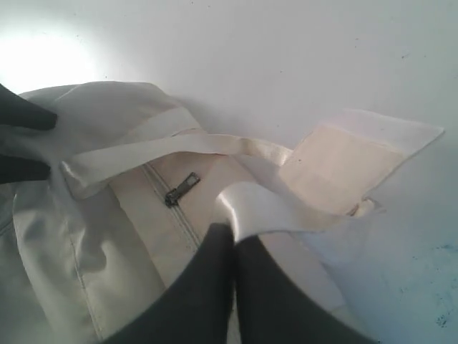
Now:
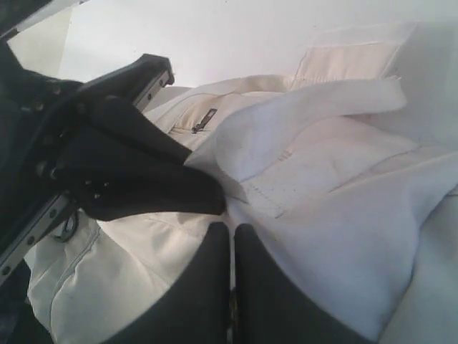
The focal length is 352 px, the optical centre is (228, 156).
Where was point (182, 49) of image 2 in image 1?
[128, 38]
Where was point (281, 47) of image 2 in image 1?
[238, 83]
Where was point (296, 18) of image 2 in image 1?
[259, 59]
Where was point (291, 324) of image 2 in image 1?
on the gripper
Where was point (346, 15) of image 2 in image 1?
[308, 77]
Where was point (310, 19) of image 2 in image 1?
[273, 66]
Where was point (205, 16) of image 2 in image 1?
[161, 12]
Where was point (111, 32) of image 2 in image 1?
out of view
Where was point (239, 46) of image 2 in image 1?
[193, 63]
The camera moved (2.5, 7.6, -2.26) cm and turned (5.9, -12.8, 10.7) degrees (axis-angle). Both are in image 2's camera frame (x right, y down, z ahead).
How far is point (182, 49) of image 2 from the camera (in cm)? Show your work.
In image 1: (128, 38)
Lens distortion: small
Corrected for the turn = (128, 38) rotated by (-5.9, 12.8, -10.7) degrees = (195, 93)
Parallax in y = 93 - 49 = 44 px
Pixels from centre = 93 - 156 = -63 px
Depth = (focal length · move down - pixels from centre · move ahead) / parallax = (352 · 7.6 - (-63) · (-2.26)) / 44 = (2675.2 - 142.38) / 44 = 2532.82 / 44 = 57.6 cm
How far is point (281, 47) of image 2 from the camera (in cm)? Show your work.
In image 1: (238, 83)
Lens distortion: small
Corrected for the turn = (238, 83) rotated by (-5.9, 12.8, -10.7) degrees = (307, 111)
Parallax in y = 111 - 47 = 64 px
Pixels from centre = 111 - 156 = -45 px
Depth = (focal length · move down - pixels from centre · move ahead) / parallax = (352 · 7.6 - (-45) · (-2.26)) / 64 = (2675.2 - 101.7) / 64 = 2573.5 / 64 = 40.2 cm
